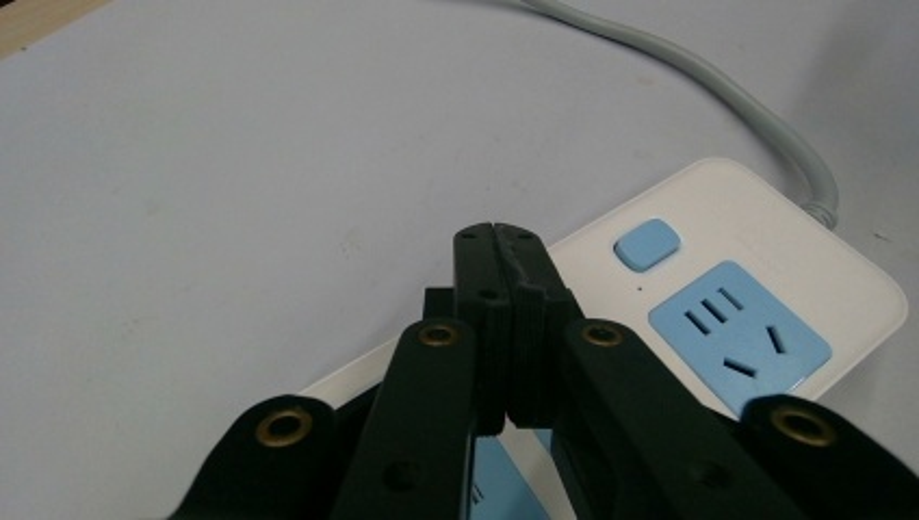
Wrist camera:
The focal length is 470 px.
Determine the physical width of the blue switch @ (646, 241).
0.012 m
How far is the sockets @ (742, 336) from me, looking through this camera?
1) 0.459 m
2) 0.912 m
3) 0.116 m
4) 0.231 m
3) 0.116 m
